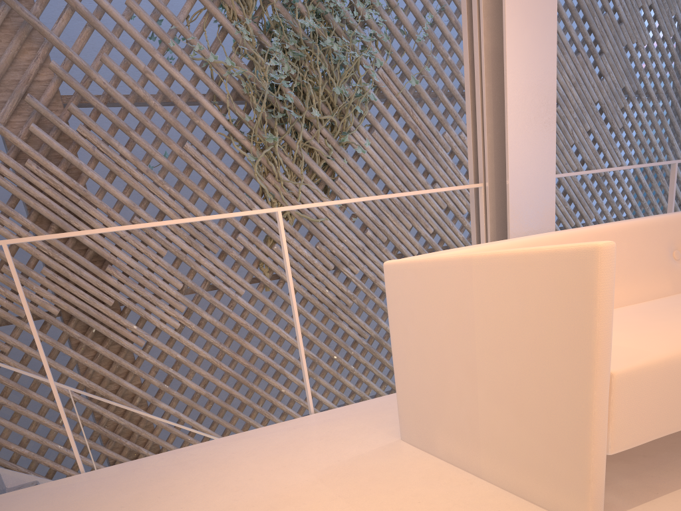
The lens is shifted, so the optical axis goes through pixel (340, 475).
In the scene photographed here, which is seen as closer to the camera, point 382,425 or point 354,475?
point 354,475

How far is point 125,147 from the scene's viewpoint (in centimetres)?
231

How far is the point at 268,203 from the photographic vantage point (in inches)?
103

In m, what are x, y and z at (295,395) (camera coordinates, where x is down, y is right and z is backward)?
(-0.43, -0.24, -2.95)

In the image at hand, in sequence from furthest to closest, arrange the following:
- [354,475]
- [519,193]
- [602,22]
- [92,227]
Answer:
[602,22], [92,227], [519,193], [354,475]

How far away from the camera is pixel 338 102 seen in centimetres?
265

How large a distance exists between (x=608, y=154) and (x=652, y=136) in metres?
0.48

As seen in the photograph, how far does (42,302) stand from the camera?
88.5 inches

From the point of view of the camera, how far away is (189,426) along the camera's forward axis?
13.8 feet

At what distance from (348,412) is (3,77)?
1991 millimetres

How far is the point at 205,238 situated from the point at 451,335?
2.01 meters

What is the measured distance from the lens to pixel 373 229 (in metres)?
2.92

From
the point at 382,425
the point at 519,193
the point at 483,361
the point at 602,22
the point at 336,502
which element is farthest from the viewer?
the point at 602,22

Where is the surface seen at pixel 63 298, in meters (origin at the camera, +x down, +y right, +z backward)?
(-0.76, -1.18, -2.33)

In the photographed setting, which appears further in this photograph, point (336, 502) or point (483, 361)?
point (336, 502)

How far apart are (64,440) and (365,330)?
2309mm

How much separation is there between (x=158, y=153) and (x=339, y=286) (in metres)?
1.03

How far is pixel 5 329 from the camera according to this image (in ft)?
11.6

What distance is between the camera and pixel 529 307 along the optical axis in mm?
702

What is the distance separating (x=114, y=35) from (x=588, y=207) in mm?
2965

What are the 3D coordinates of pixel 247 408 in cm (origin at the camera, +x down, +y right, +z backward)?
(-53, -74, -434)

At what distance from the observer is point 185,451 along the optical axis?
127 centimetres

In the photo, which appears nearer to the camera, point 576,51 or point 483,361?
point 483,361
